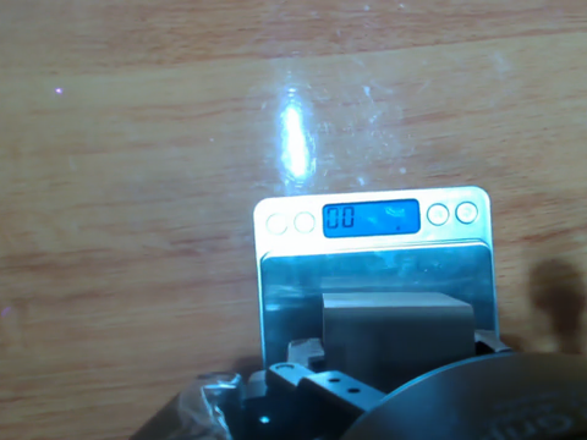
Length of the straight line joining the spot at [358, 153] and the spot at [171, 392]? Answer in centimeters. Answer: About 14.3 centimeters, straight-line.
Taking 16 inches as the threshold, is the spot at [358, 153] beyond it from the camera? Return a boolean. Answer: False
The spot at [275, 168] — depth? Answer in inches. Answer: 10.2 inches or so.
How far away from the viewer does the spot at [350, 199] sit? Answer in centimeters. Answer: Roughly 25.0 centimeters from the viewpoint.
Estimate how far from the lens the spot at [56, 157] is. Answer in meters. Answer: About 0.263 meters.
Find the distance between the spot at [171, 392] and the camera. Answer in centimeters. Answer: Estimated at 26.0 centimeters.
